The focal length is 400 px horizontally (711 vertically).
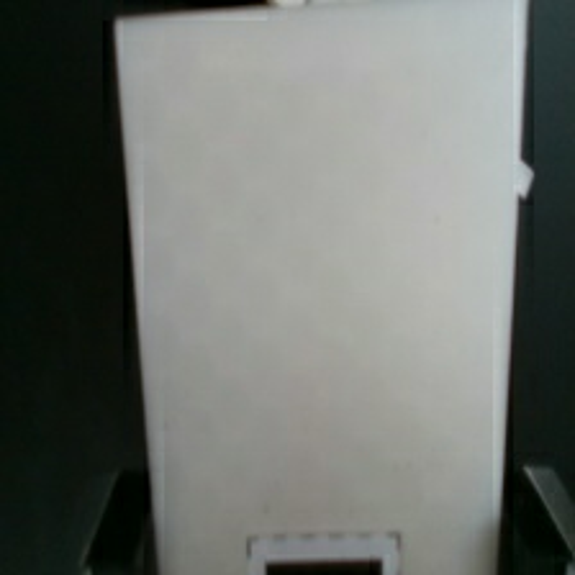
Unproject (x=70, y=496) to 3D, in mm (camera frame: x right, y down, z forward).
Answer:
(-138, 75, 255)

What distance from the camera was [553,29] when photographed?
221 millimetres

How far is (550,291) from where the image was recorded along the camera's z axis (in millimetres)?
244

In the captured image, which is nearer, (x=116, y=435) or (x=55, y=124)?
(x=55, y=124)

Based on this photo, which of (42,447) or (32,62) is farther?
(42,447)

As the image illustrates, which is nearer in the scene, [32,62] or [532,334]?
[32,62]

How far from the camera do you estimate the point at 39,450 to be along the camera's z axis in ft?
0.817

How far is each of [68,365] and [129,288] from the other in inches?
1.84

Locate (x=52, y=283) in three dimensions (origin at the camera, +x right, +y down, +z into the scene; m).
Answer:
(-0.137, 0.000, 0.234)

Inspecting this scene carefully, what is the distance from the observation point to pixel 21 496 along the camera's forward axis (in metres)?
0.253

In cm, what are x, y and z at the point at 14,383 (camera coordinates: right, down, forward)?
(-16.5, 3.4, 24.2)

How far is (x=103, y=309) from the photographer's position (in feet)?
0.779

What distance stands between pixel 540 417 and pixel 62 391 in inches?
11.59

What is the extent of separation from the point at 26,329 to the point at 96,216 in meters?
0.058

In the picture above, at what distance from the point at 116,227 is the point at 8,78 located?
0.069 meters

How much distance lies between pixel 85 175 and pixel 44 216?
0.028 meters

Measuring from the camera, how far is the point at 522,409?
255 millimetres

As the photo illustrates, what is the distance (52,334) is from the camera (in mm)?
239

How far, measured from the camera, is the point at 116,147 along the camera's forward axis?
8.78 inches

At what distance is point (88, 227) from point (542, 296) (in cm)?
26.7

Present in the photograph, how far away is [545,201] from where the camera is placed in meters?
0.235
